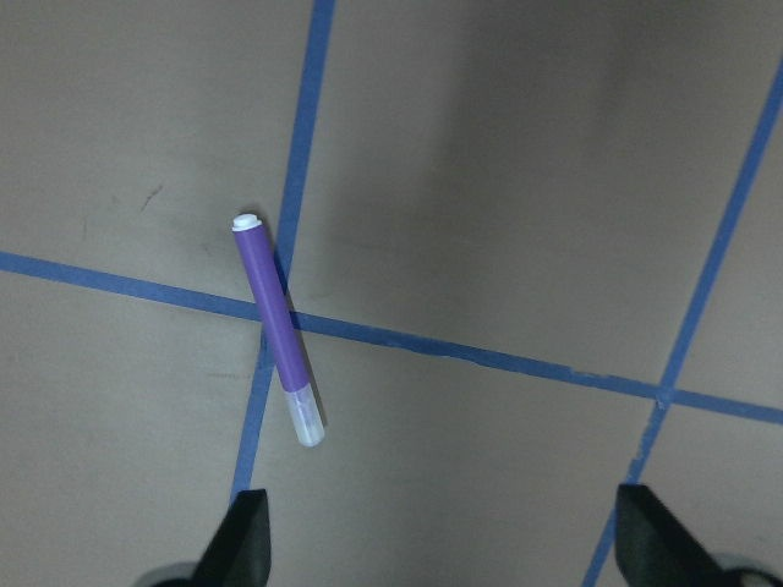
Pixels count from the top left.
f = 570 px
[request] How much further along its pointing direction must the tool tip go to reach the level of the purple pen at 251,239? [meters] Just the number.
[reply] 0.138
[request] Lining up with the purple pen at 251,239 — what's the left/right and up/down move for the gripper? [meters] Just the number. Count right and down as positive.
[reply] (-0.087, -0.071)
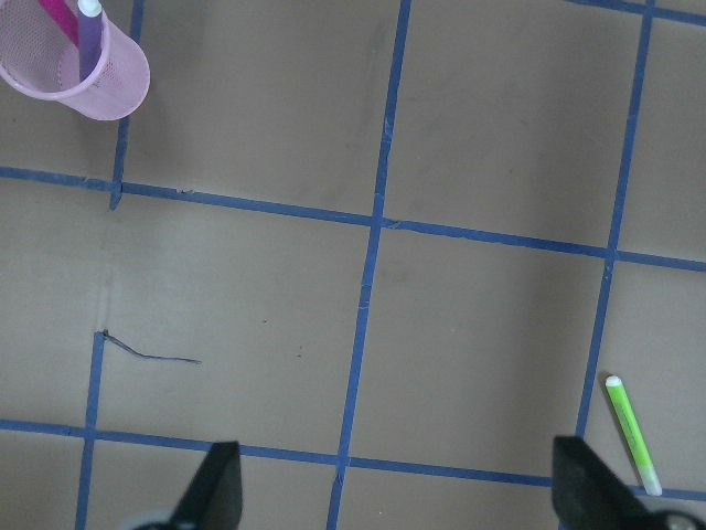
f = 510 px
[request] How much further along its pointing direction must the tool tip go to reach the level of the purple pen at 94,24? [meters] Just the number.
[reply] 0.228
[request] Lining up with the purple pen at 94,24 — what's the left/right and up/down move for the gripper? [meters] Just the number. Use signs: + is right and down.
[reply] (-0.199, -0.205)
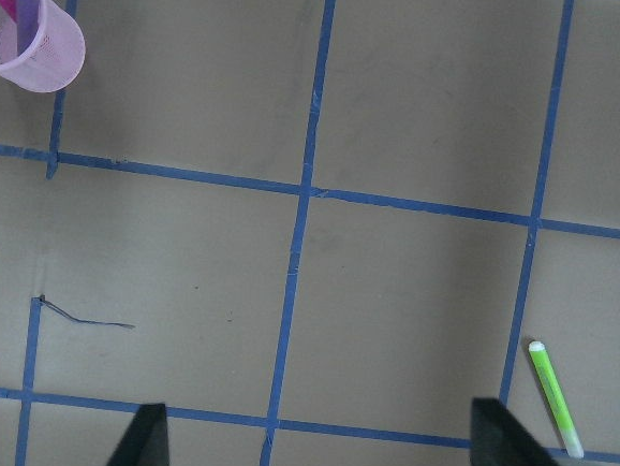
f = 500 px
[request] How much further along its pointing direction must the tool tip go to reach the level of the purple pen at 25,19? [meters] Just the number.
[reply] 0.244
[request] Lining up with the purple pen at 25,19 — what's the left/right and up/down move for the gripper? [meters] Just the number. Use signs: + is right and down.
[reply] (-0.208, -0.195)
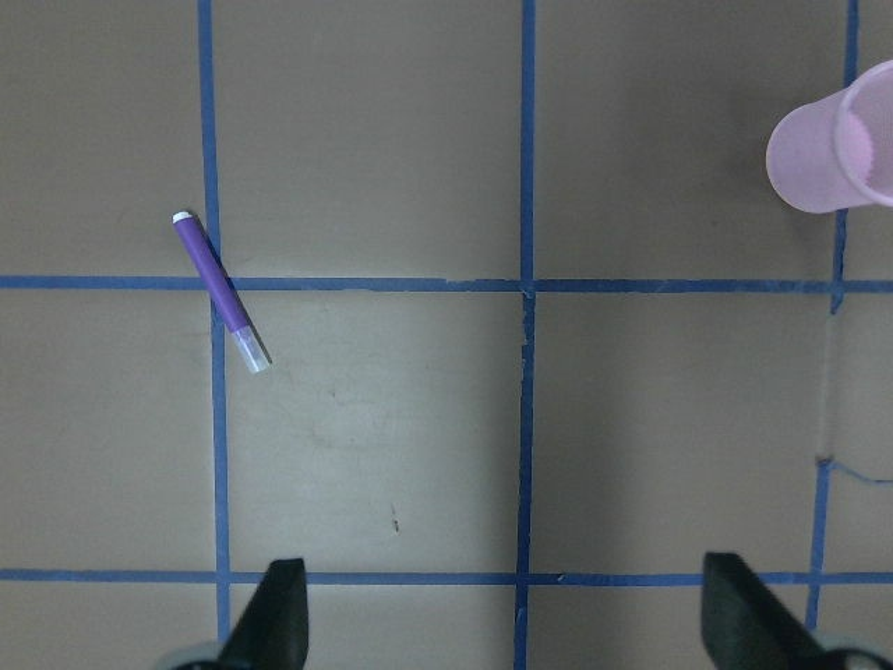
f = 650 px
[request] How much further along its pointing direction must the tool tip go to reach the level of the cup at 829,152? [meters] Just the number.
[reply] 0.272
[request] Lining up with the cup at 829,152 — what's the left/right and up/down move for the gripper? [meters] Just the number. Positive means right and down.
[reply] (+0.228, -0.146)
